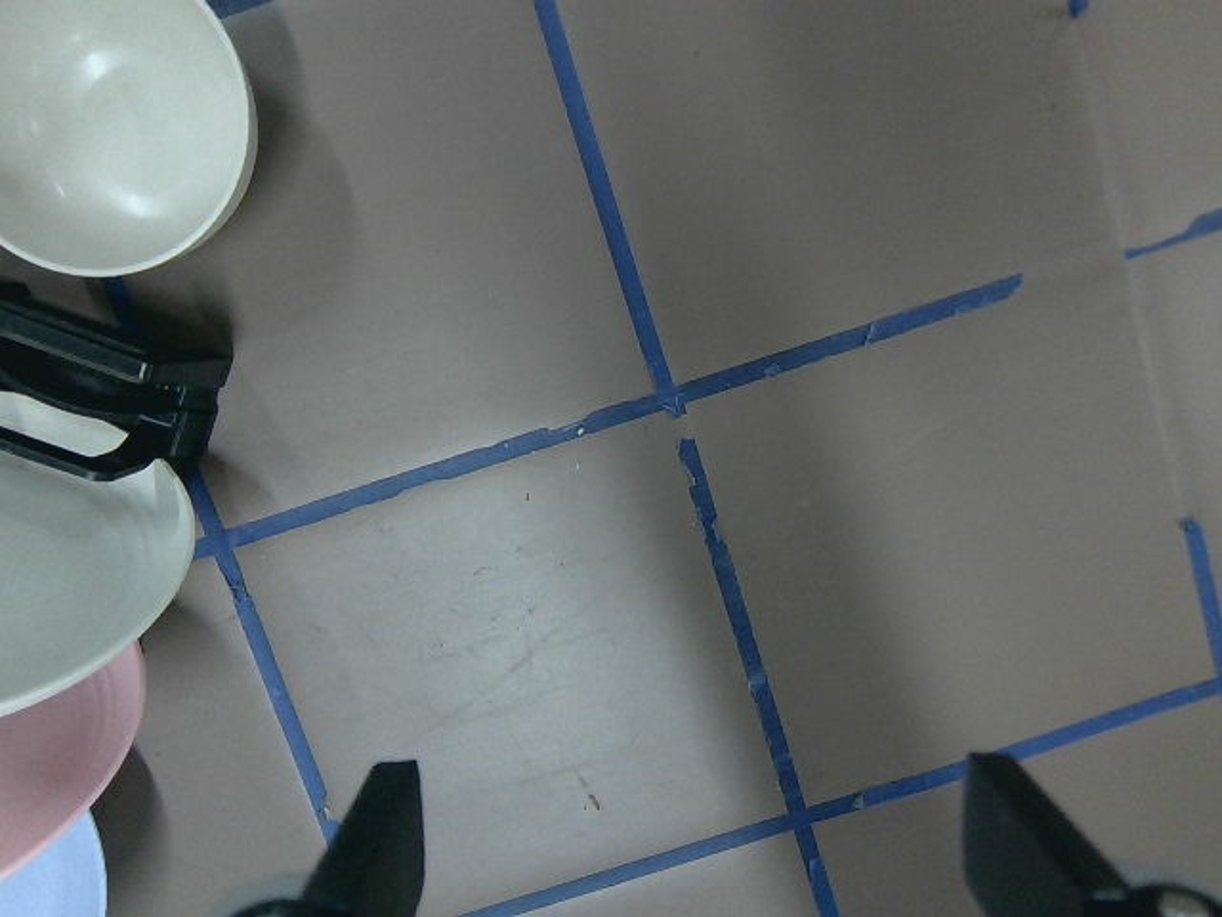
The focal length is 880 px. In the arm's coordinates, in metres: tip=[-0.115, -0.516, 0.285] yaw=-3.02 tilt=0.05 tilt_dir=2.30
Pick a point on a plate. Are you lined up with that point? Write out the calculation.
Plate: pixel (65, 744)
Where the gripper would land: (626, 494)
Gap right in the picture ≈ -0.255 m
Gap up in the picture ≈ -0.101 m
Picture right, in the arm's axes = (cos(yaw), sin(yaw)) = (cos(-3.02), sin(-3.02)) = (-0.993, -0.121)
Picture up, in the arm's axes = (-sin(yaw), cos(yaw)) = (0.121, -0.993)
Move = gap right * picture right + gap up * picture up = -0.255 * (-0.993, -0.121) + (-0.101) * (0.121, -0.993) = (0.241, 0.131) m
Goal = tip + move = (-0.115, -0.516) + (0.241, 0.131) = (0.126, -0.385) m
Distance to move = sqrt(0.241^2 + 0.131^2) = 0.274 m
Lined up (within 0.02 m)? 0.274 >= 0.02, so no
